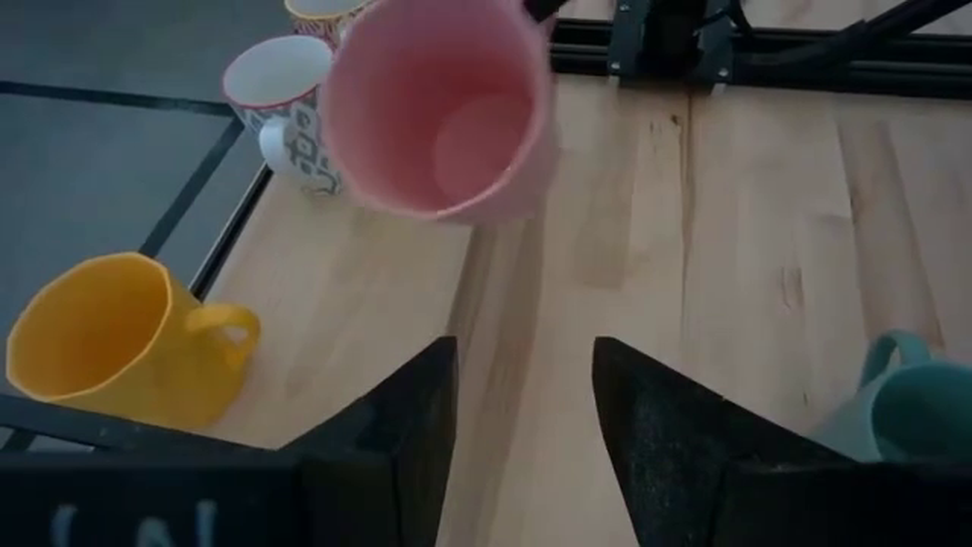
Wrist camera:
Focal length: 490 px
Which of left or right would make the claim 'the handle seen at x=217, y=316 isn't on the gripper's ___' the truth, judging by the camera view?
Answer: Right
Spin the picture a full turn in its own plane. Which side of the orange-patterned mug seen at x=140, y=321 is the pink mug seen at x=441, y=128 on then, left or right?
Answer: Right
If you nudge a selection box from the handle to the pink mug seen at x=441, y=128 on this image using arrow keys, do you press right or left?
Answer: Right
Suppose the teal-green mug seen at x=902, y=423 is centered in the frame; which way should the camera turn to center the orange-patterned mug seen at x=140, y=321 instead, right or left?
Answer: Left
